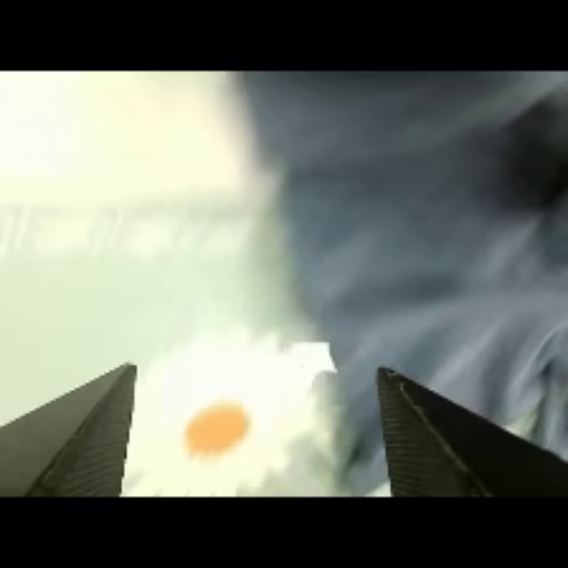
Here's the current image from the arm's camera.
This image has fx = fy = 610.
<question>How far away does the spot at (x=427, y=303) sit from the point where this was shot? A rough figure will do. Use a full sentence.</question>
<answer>In this image, the depth of the spot at (x=427, y=303) is roughly 14 inches.</answer>
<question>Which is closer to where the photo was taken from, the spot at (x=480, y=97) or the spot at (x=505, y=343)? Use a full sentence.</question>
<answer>For the spot at (x=480, y=97) versus the spot at (x=505, y=343), closer to the camera is the spot at (x=480, y=97).</answer>
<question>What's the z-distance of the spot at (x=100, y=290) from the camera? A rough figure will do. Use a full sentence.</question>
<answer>Measured from the camera, the spot at (x=100, y=290) is 10 inches away.</answer>
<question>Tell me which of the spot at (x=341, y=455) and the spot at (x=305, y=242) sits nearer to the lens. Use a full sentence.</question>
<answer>Checking the spot at (x=341, y=455) against the spot at (x=305, y=242), the one with less depth is the spot at (x=305, y=242).</answer>
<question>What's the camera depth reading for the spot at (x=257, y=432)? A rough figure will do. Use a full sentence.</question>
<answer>The distance from the camera to the spot at (x=257, y=432) is 13 inches.</answer>
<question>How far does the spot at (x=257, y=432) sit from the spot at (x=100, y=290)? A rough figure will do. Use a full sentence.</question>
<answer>Between the spot at (x=100, y=290) and the spot at (x=257, y=432), the distance is 5 inches.</answer>
